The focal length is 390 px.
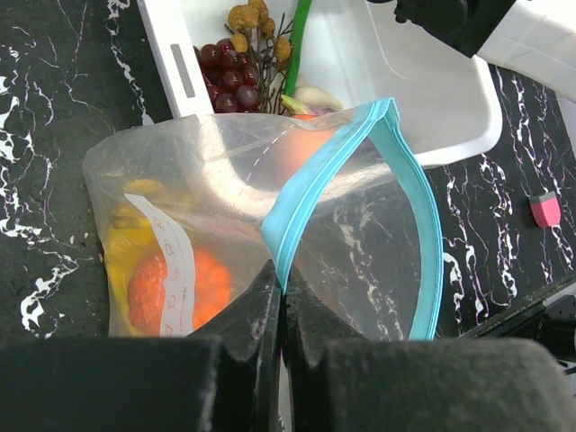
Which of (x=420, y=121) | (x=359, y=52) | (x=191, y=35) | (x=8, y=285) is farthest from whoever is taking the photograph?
(x=359, y=52)

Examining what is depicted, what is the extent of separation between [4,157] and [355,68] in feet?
1.29

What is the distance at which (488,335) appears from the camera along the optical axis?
1.780ft

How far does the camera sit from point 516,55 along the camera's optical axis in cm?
28.4

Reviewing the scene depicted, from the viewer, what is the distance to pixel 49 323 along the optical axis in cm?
32.4

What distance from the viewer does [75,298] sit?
33.5 centimetres

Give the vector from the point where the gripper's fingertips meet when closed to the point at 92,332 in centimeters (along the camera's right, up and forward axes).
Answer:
(-16.9, -8.2, 18.8)

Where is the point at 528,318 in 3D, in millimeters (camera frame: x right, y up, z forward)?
(362, -154, 578)

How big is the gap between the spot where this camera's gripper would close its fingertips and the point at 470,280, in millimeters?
476

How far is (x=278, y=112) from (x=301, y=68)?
8.4cm

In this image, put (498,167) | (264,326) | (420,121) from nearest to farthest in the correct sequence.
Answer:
(264,326)
(420,121)
(498,167)

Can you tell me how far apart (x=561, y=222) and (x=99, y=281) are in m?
0.71

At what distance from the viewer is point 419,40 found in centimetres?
43.5

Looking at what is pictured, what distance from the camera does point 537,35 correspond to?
0.27 metres

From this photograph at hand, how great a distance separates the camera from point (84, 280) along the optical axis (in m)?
0.34

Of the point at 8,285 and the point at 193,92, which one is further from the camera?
the point at 8,285

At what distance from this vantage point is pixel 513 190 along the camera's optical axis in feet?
2.01

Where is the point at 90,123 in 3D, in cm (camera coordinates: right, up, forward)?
(-18.3, 8.6, 36.0)

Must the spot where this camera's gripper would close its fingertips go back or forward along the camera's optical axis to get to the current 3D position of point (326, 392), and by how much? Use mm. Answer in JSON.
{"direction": "back", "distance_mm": 117}

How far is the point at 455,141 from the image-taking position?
0.41 m

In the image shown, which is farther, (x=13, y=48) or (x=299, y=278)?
(x=13, y=48)

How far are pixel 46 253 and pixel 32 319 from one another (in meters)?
0.06

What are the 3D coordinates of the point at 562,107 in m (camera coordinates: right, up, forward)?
(0.503, 0.199, 0.707)

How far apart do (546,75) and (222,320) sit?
0.31 meters

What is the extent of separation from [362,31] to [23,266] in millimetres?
454

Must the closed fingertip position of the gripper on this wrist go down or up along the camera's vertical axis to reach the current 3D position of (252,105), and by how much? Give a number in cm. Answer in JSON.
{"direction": "up", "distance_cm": 12.4}

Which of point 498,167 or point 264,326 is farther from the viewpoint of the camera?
point 498,167
